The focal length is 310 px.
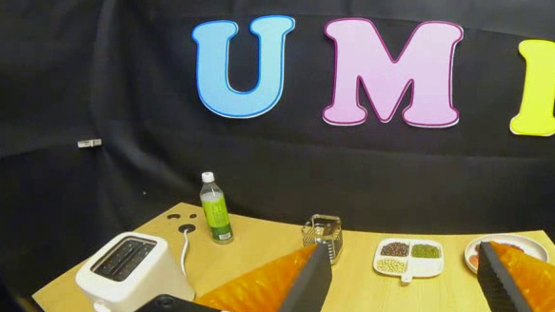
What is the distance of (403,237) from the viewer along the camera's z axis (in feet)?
2.535

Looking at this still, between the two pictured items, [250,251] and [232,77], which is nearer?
[250,251]

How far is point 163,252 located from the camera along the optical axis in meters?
0.517

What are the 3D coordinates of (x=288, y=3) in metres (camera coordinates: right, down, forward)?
(-0.003, -0.487, 0.800)

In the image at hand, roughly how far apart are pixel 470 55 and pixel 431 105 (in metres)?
0.193

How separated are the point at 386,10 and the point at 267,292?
827 mm

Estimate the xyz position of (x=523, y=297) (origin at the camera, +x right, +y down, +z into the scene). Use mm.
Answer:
(75, 61, 72)

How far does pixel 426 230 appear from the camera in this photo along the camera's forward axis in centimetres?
84.1

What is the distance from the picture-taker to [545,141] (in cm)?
64.0

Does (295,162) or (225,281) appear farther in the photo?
(295,162)

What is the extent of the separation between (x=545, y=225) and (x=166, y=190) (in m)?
1.343

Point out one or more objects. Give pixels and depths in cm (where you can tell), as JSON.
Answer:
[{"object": "toaster", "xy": [127, 270]}, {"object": "small wire rack", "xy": [324, 233]}, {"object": "bottle", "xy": [216, 208], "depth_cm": 80.1}]

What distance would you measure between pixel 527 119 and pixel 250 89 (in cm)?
80.9

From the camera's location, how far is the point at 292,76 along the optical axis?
84.9 cm

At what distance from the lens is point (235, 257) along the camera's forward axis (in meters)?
0.771

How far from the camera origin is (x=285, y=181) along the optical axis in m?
0.947

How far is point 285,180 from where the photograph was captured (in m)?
0.946
